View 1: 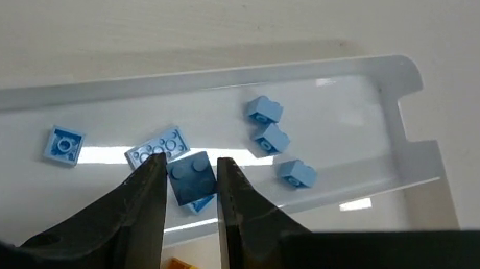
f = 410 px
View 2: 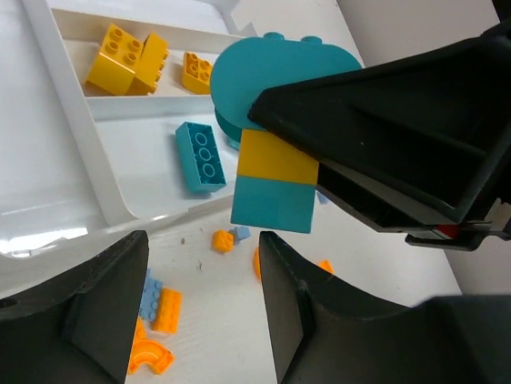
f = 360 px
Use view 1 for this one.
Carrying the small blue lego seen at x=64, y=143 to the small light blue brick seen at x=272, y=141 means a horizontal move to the right in the frame.
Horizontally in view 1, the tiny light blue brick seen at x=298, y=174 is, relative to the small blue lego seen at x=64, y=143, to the right.
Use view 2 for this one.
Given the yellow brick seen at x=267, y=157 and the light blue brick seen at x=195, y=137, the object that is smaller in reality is the yellow brick.
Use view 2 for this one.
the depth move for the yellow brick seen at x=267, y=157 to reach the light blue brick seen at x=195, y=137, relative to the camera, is farther
